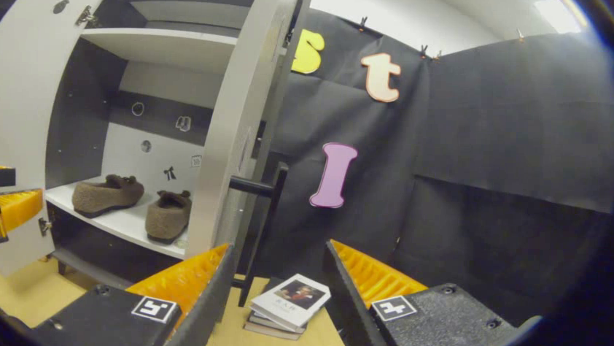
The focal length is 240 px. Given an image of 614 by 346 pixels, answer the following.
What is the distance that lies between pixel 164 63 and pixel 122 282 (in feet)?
2.291

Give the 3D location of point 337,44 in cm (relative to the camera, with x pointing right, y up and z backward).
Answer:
(15.4, 61.2, -85.8)

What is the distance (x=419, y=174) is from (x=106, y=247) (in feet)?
3.864

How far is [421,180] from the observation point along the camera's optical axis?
0.932 meters

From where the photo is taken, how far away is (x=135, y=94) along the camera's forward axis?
545mm

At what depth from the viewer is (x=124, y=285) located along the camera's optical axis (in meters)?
0.370

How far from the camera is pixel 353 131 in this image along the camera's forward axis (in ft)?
2.973

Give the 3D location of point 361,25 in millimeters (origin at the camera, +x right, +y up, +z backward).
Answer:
(277, 738, -844)

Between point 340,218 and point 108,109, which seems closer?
point 108,109

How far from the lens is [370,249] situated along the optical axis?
1013mm

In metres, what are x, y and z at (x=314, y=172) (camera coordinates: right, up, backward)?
(0.031, 0.001, -0.922)

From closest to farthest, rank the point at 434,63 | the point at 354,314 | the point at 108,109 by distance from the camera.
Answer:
the point at 354,314 → the point at 108,109 → the point at 434,63

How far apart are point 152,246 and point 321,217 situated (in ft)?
2.287

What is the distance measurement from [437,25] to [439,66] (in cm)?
39.9

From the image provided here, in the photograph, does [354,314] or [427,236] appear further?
[427,236]

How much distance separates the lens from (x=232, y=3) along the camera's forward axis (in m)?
0.408

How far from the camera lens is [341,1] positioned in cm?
83.5

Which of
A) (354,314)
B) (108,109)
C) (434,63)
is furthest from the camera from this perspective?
(434,63)

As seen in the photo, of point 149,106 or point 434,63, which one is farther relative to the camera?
point 434,63

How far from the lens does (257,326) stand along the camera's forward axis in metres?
0.547

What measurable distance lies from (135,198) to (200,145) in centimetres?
25.3

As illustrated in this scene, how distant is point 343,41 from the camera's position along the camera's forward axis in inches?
33.80

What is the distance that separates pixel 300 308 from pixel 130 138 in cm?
80.4
